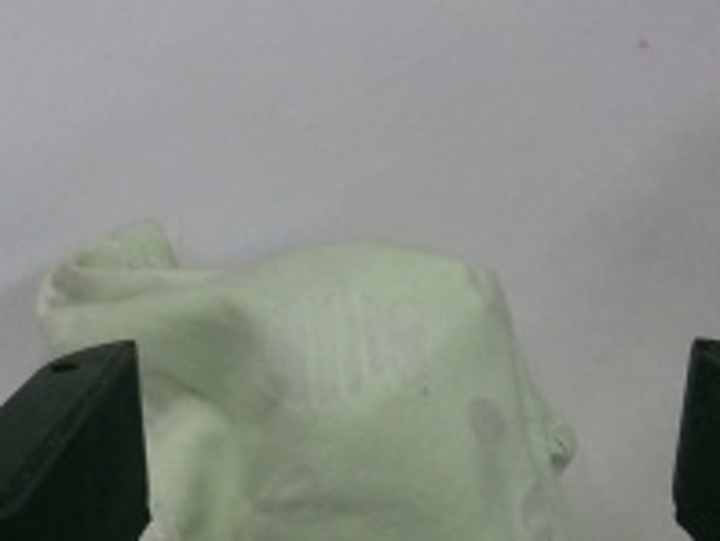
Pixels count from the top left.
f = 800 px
Work out how far pixel (385, 195) is from the camera's viewpoint.
[a] 688 millimeters [b] 246 millimeters [c] 412 millimeters [d] 1149 millimeters
-> b
Measure the straight-line distance from pixel (162, 466) to pixel (360, 180).
[a] 243 millimeters [b] 125 millimeters [c] 33 millimeters [d] 64 millimeters
-> b
I want to know how far pixel (162, 466) is from the camera.
[a] 71 millimeters [b] 305 millimeters [c] 147 millimeters
-> c
Need depth of pixel (517, 42) from the camera.
[a] 305 millimeters [b] 169 millimeters
-> a
Need to know the nearer one: pixel (363, 20) or pixel (524, 308).
[a] pixel (363, 20) [b] pixel (524, 308)
-> b
